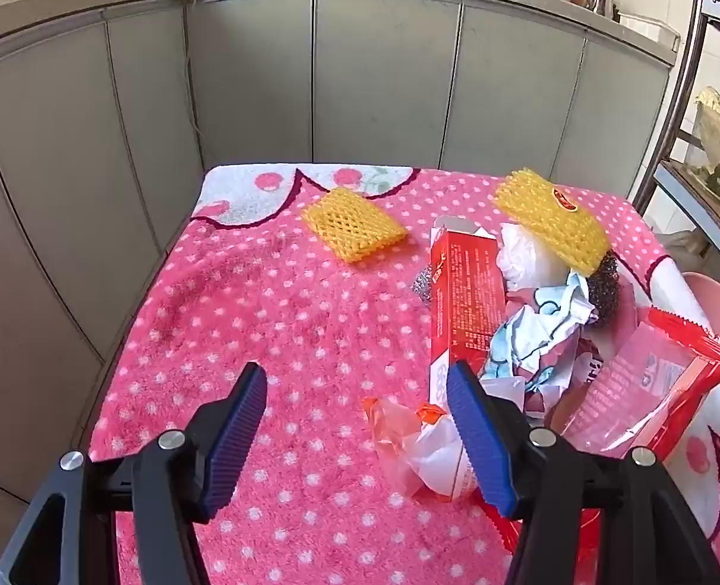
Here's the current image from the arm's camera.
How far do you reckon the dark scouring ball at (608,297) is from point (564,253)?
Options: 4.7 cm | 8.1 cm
8.1 cm

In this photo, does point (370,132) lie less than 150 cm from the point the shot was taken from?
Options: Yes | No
Yes

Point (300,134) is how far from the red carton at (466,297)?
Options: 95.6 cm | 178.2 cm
95.6 cm

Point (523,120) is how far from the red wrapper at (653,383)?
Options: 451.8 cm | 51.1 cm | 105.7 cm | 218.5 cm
105.7 cm

